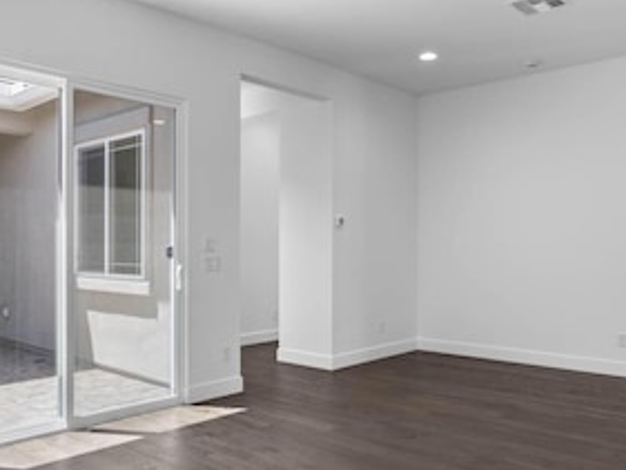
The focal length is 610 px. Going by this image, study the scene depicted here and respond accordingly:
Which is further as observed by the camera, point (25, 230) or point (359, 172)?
point (359, 172)

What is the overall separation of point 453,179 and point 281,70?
7.90ft

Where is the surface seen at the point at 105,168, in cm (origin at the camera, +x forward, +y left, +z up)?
(431, 146, 47)

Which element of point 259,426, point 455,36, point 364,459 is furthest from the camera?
point 455,36

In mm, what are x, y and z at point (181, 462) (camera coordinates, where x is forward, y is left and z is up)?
(3380, 740, -1285)

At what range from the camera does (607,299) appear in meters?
5.65

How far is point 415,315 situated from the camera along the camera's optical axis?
7031 mm

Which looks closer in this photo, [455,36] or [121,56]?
[121,56]

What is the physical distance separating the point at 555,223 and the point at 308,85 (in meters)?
2.79

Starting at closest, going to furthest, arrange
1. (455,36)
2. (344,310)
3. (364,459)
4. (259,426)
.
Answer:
(364,459) < (259,426) < (455,36) < (344,310)

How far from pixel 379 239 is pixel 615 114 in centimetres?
255

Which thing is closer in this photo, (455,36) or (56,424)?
(56,424)

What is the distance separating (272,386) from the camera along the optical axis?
524cm

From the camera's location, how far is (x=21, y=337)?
4.51 m

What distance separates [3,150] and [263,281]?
4.07m

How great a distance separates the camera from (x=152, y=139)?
15.1ft

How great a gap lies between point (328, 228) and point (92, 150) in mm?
2556

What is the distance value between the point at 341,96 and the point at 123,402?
3542mm

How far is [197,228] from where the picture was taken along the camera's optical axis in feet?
15.6

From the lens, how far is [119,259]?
441cm

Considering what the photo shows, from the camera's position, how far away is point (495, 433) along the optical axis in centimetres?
389

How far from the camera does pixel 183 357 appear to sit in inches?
183

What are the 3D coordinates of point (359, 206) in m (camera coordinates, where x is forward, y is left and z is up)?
(6.30, -0.49, 0.29)
